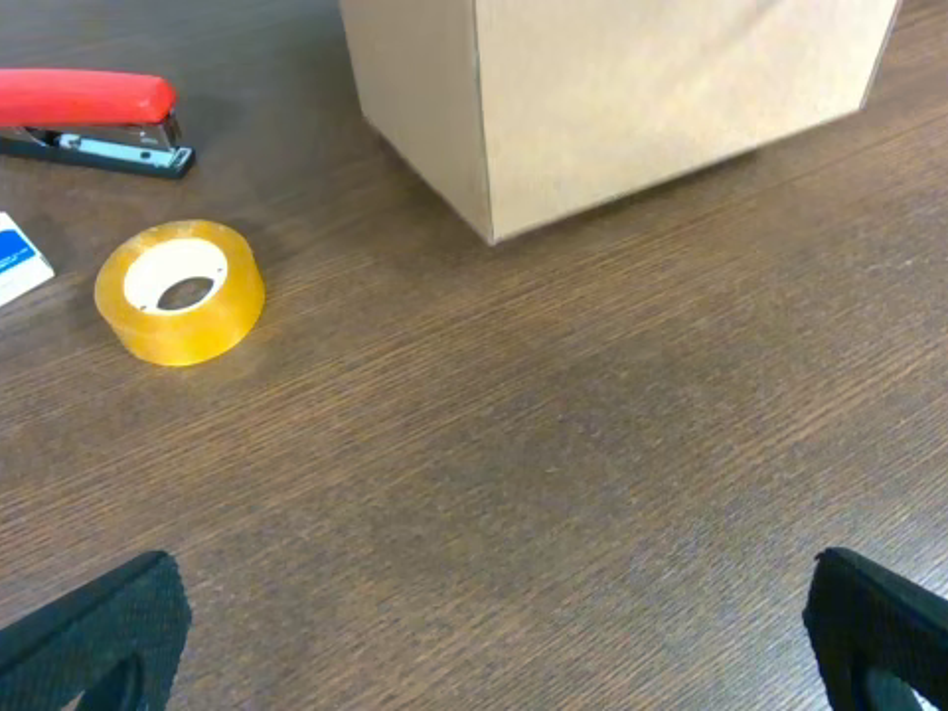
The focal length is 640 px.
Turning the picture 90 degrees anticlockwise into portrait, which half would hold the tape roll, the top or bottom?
Bottom
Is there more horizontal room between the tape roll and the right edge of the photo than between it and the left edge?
Yes
